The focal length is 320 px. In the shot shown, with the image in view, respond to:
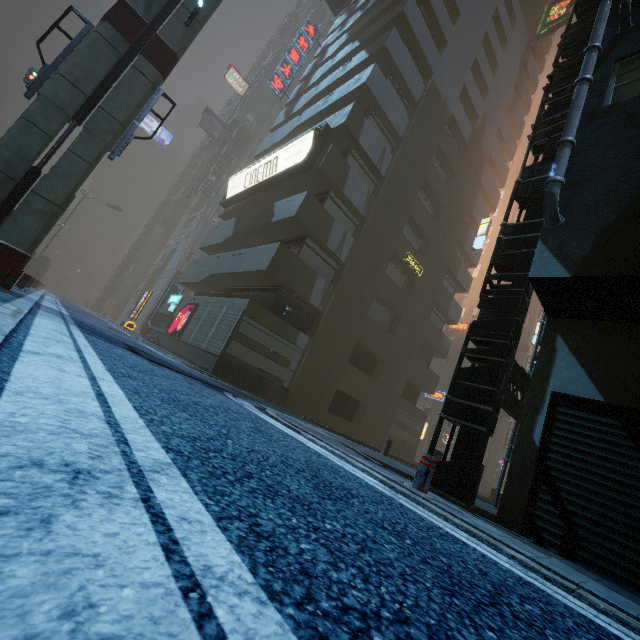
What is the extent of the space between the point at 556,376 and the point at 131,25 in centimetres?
1640

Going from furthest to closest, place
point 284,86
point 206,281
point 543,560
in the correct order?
point 284,86
point 206,281
point 543,560

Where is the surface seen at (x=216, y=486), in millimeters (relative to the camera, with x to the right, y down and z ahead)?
(-497, 800, 1537)

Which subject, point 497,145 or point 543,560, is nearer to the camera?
point 543,560

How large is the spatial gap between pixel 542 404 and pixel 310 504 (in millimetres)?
5728

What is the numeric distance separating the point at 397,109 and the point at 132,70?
14129mm

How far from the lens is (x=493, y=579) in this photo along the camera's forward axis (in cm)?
212

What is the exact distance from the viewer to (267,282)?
15805 millimetres

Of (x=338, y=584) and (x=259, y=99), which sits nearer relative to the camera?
(x=338, y=584)

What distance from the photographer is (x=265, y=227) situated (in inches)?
681

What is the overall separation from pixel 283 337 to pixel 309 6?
72.7 metres

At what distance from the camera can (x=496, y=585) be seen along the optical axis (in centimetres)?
201

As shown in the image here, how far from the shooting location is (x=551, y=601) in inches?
87.9

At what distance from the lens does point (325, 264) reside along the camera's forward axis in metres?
17.0

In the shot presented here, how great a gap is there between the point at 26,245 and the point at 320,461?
37.7 ft

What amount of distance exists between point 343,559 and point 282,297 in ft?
46.6

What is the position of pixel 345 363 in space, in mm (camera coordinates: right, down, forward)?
(1422, 2426, 17844)

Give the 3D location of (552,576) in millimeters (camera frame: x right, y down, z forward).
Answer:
(2219, 2449, 3055)

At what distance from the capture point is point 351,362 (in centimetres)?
1905

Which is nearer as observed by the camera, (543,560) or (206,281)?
(543,560)

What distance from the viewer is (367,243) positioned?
18.2m

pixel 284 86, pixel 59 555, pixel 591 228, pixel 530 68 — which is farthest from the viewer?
pixel 530 68

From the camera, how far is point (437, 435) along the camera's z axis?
674cm
